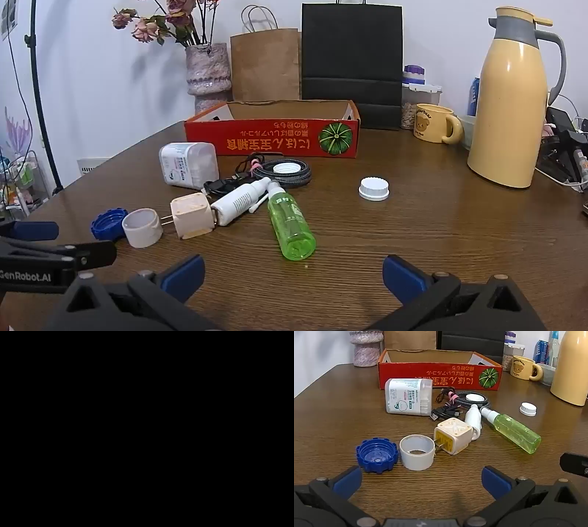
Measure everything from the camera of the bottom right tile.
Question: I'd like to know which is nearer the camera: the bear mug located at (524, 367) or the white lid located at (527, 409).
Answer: The white lid

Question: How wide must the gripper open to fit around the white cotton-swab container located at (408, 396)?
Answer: 8.4 centimetres

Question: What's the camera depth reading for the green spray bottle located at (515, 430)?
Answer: 27.4 centimetres

